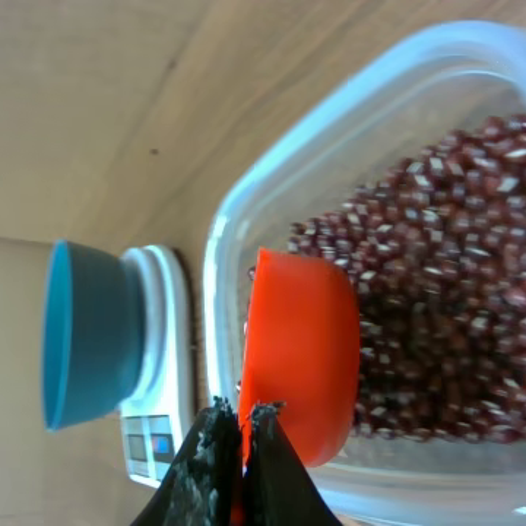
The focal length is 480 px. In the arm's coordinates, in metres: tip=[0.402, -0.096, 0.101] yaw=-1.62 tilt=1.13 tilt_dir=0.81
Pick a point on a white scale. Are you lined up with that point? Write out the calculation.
White scale: at (158, 403)
Where the gripper would land if lowered vertically: (493, 411)
Error right in the image ≈ -0.312 m
Error up in the image ≈ -0.024 m
Image right, in the arm's axes = (cos(yaw), sin(yaw)) = (cos(-1.62), sin(-1.62)) = (-0.049, -0.999)
Image up, in the arm's axes = (-sin(yaw), cos(yaw)) = (0.999, -0.049)
Move = error right · image right + error up · image up = -0.312 · (-0.049, -0.999) + (-0.024) · (0.999, -0.049) = (-0.009, 0.313) m
New position = tip + move = (0.402, -0.096) + (-0.009, 0.313) = (0.393, 0.217) m
Length of the move = √((-0.009)² + 0.313²) = 0.313 m
Lined up (within 0.02 m)? 0.313 ≥ 0.02, so no
